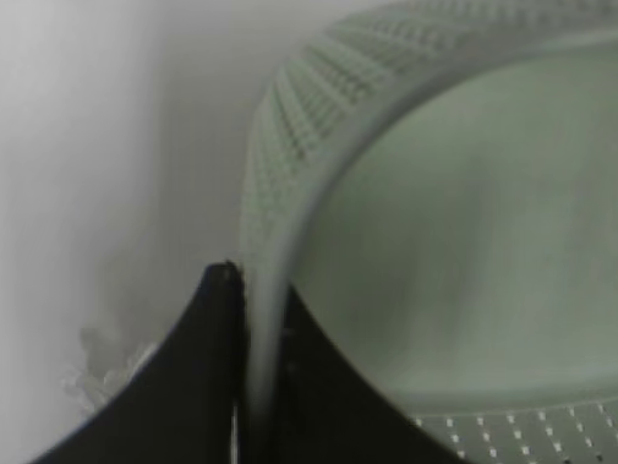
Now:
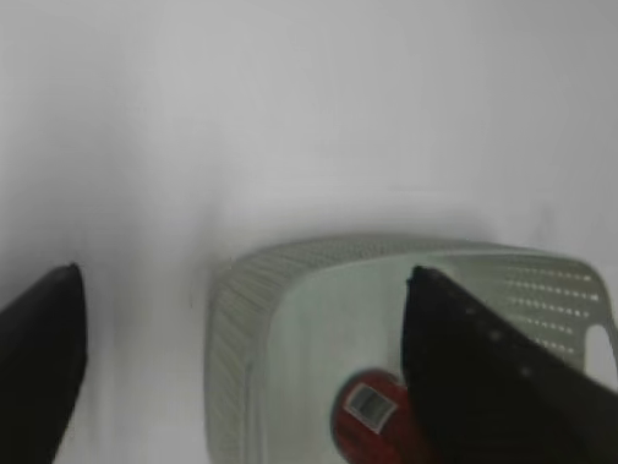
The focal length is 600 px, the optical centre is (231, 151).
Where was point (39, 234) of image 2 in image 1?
out of view
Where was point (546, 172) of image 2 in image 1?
out of view
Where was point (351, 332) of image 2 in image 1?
out of view
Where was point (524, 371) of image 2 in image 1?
on the gripper
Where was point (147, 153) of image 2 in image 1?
out of view
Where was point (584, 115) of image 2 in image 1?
out of view
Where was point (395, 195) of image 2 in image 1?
out of view
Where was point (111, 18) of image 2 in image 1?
out of view
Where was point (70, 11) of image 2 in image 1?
out of view
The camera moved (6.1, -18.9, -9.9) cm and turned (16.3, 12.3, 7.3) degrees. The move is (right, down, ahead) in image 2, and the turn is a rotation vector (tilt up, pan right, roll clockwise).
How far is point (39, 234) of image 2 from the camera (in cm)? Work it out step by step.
Same point in image 1: out of view, so can't triangulate
Depth ≈ 28.4 cm
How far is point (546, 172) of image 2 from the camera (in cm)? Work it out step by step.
Same point in image 1: out of view, so can't triangulate
Depth ≈ 41.1 cm
